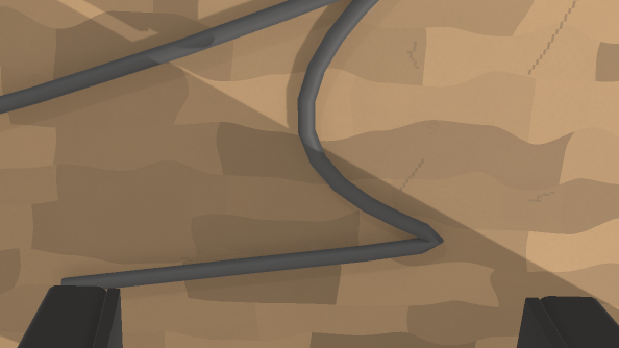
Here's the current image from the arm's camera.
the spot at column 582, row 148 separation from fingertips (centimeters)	9.5
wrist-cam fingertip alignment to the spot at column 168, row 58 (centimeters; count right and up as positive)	(-2.8, 2.4)
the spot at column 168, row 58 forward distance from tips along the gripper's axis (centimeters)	6.3
